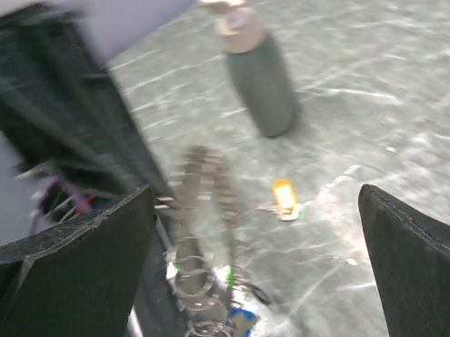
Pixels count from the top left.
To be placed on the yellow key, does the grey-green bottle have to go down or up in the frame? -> down
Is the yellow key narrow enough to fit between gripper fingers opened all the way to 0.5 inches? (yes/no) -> no
